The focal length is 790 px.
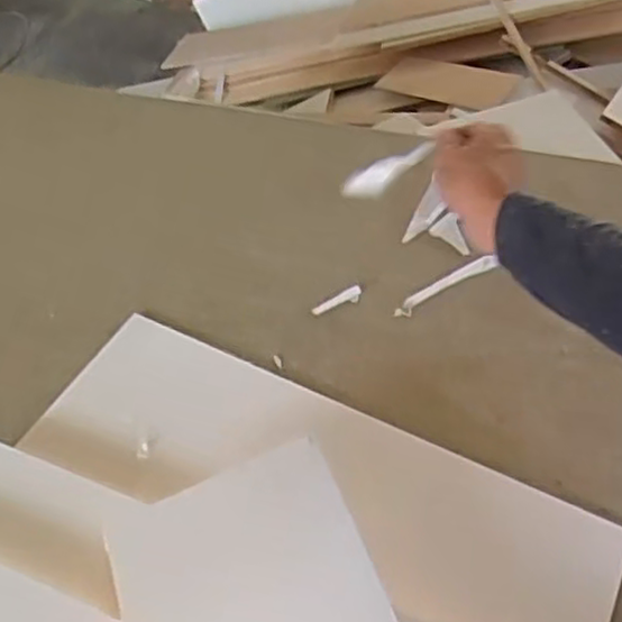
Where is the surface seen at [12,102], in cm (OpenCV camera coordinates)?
(-38.8, -27.6, 104.1)

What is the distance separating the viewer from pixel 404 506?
626 millimetres

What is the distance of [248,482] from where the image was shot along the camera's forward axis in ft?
1.991

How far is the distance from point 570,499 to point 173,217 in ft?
1.588

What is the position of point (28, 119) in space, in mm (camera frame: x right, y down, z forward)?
(-357, -248, 1015)

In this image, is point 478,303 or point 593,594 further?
point 478,303

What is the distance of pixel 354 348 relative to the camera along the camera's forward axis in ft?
2.417

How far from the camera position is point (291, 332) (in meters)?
0.763

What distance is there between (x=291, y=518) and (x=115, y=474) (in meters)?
0.179

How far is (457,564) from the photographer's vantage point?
0.598 m

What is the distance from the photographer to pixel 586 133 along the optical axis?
4.810ft

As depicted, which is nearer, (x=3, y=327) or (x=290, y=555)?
(x=290, y=555)

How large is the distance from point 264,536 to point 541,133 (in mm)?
1110

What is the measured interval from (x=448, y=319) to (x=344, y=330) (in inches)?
3.86

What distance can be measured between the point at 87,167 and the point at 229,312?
0.289 meters

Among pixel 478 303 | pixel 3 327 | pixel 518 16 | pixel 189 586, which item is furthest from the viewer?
pixel 518 16

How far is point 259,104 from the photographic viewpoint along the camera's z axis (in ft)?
6.415

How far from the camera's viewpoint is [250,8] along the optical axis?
218.7cm

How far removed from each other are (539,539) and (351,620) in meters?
0.155

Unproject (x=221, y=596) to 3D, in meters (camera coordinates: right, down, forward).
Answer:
(-0.055, 0.181, 0.564)

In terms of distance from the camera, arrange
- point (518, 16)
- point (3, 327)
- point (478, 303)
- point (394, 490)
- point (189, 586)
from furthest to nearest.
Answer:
point (518, 16) > point (3, 327) > point (478, 303) > point (394, 490) > point (189, 586)

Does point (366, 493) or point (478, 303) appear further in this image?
point (478, 303)

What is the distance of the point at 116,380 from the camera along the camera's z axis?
75.1 cm
